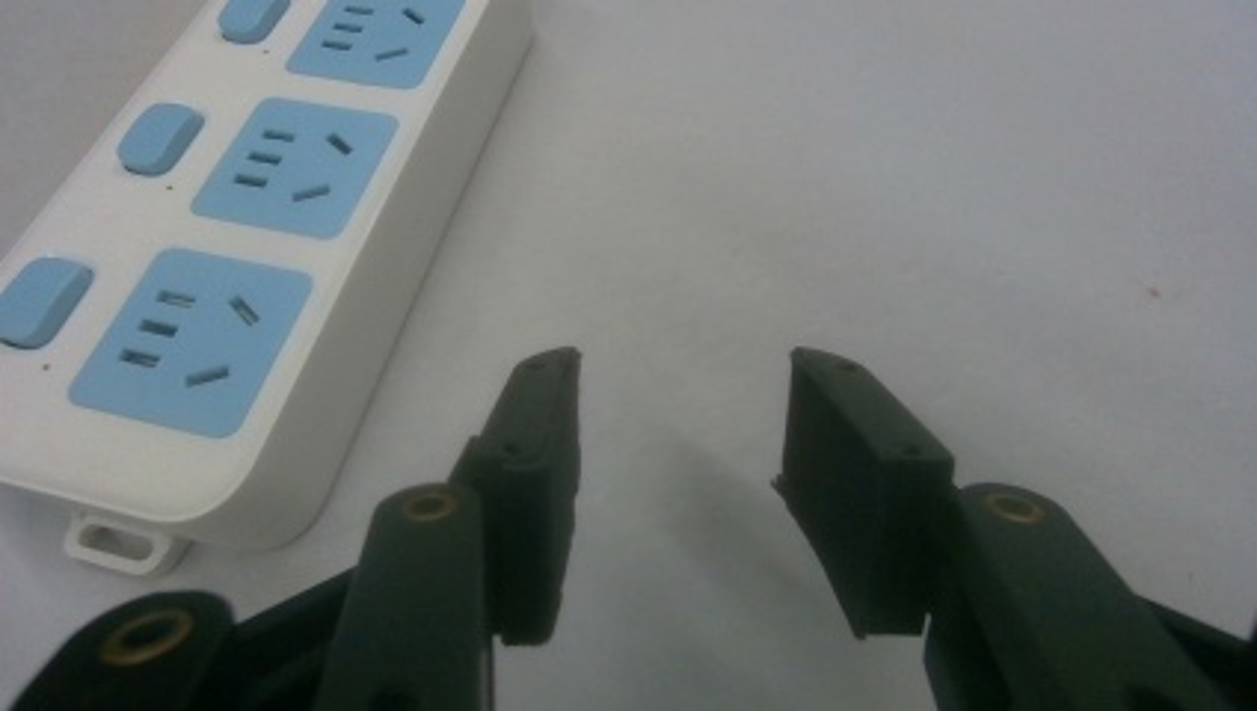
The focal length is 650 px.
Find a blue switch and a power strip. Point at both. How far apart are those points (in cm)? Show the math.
Blue switch: pixel (158, 137), depth ≈ 13.7 cm
Power strip: pixel (214, 265), depth ≈ 12.4 cm
Offset in the image plane ≈ 3.6 cm
Depth offset = 13.7 - 12.4 = 1.3 cm
Total distance = √(offset in the image plane² + depth offset²) = √(3.6² + 1.3²) = 3.8 cm
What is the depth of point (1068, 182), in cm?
16.3
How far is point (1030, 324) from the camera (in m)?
0.146
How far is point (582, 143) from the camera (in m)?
0.172
